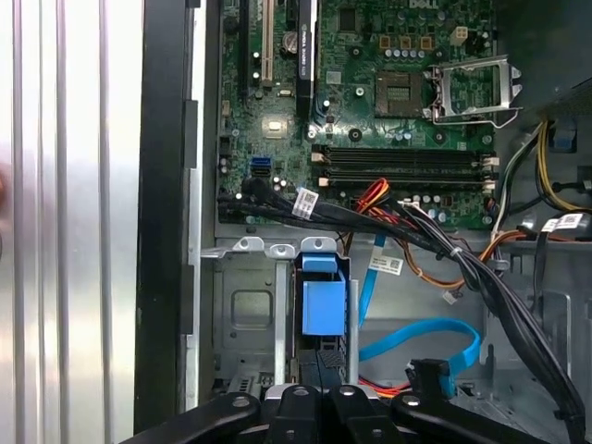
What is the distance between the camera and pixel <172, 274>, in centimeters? 16.3
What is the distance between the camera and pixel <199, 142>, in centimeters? 17.1
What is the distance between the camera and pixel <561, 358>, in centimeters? 24.5
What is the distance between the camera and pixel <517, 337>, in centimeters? 21.8
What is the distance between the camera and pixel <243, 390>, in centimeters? 29.1
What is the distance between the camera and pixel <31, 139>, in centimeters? 33.7
